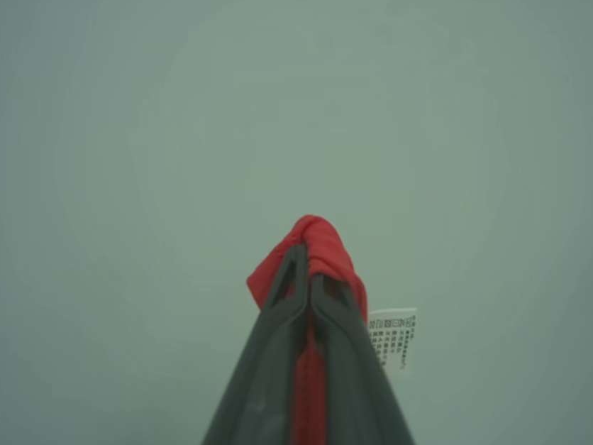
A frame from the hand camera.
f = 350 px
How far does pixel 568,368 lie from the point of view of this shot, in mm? roughly 434 mm
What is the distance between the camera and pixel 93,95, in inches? roughly 17.9 in
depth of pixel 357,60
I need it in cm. roughly 43.0 cm
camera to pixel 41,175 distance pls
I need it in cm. roughly 47.0 cm
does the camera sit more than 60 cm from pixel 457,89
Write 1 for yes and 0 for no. 0
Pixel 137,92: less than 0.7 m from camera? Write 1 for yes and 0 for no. 1
